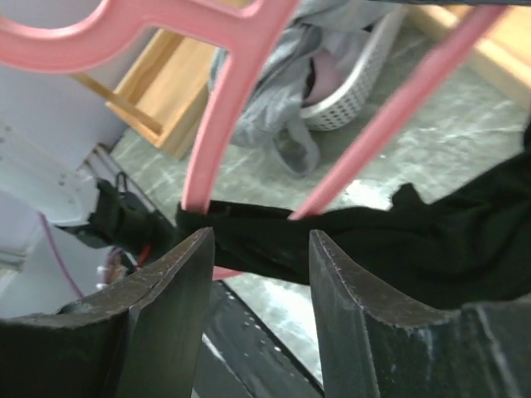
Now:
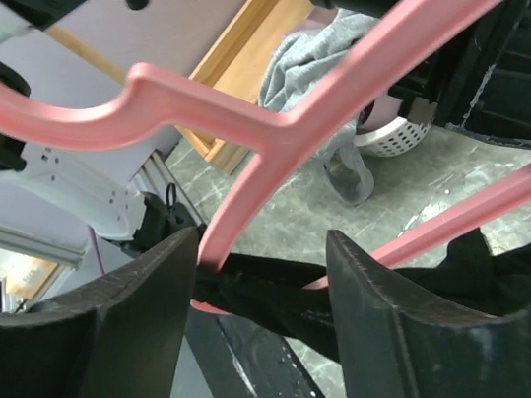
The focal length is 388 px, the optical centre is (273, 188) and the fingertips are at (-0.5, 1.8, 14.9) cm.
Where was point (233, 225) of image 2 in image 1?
[214, 159]
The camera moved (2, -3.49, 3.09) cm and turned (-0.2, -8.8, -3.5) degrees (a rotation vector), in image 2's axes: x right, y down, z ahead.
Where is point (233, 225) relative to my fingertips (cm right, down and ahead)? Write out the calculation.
Match in image 1: (214, 159)
Lens distortion: small
With the camera's turn undone = (214, 159) rotated by (0.2, 8.8, 3.5) degrees = (276, 156)
Shift in y = 156 - 225 = -69 px
Pixels from centre = 156 - 188 = -32 px
Depth = (focal length * move down - pixels from centre * move ahead) / shift = (388 * (-3.49) - (-32) * 3.09) / (-69) = (-1354.12 - (-98.88)) / (-69) = -1255.24 / (-69) = 18.2 cm
Right of the camera = (x - centre x) * depth / focal length = (233 - 273) * 18.2 / 388 = -1.9 cm
Down from the camera = (y - centre y) * depth / focal length = (225 - 188) * 18.2 / 388 = 1.7 cm
Offset = (right, down, depth) - fingertips = (-1.9, 1.7, 18.2) - (-0.5, 1.8, 14.9) = (-1.4, -0.1, 3.3) cm
If I closed now, would that point be between the fingertips? no
